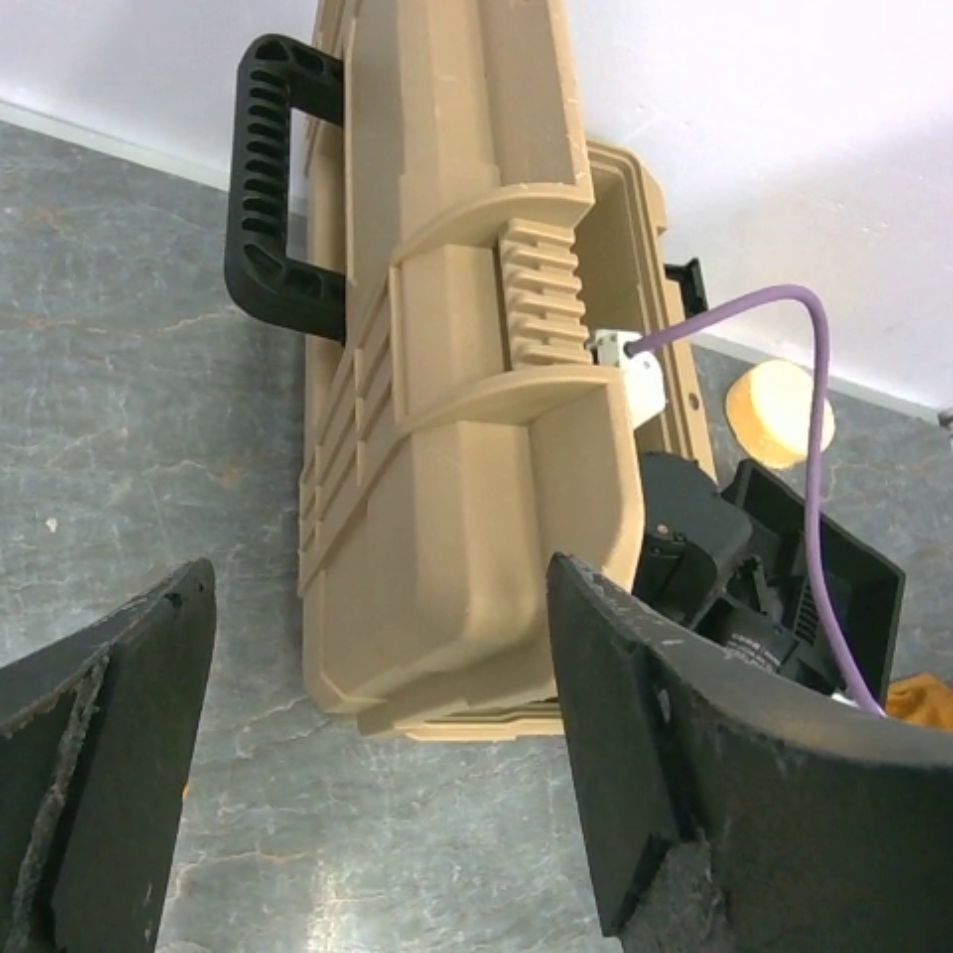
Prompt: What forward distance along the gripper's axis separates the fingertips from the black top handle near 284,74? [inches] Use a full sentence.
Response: In the gripper's forward direction, the gap from the tips to the black top handle near 284,74 measures 10.8 in.

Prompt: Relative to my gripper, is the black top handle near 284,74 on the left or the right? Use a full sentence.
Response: With respect to the fingers, the black top handle near 284,74 is located on the left.

